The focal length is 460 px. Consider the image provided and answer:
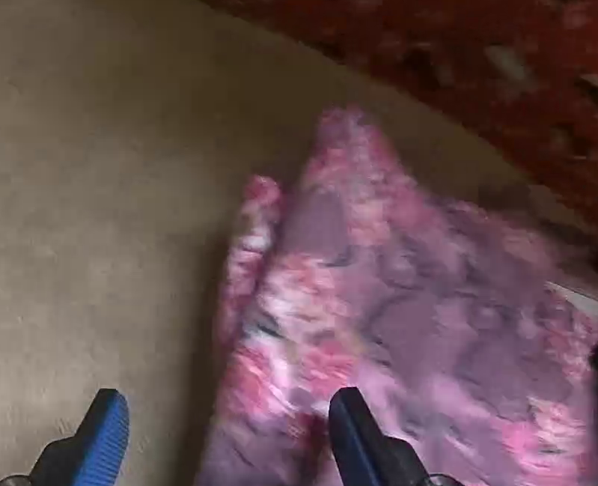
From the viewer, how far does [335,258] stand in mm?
142

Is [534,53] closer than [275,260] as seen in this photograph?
No

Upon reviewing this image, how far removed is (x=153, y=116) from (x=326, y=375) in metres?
0.117

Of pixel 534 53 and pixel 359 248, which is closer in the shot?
pixel 359 248

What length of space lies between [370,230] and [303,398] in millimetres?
61

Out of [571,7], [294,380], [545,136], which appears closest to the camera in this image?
[294,380]

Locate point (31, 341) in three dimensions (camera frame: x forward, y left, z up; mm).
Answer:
(123, 82, -29)

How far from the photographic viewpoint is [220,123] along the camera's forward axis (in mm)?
180

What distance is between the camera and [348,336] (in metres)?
0.135

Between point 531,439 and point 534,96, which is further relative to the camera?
point 534,96

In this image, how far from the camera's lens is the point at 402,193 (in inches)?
6.60

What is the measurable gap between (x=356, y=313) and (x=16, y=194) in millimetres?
122

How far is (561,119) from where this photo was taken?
0.255 m

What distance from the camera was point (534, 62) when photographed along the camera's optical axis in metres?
0.228

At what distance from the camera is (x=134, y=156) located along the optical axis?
16.0 cm

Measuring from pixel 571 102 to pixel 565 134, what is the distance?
28mm

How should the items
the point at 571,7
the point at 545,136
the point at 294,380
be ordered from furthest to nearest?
the point at 545,136 > the point at 571,7 > the point at 294,380

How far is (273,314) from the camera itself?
12.6cm

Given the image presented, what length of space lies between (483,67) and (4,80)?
0.249 metres

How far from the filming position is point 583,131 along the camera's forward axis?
0.839 feet

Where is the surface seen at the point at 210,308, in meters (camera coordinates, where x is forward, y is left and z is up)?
(0.147, 0.029, -0.021)

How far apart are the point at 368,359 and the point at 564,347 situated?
11.0cm

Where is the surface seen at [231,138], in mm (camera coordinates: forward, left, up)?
(178, 26, 41)
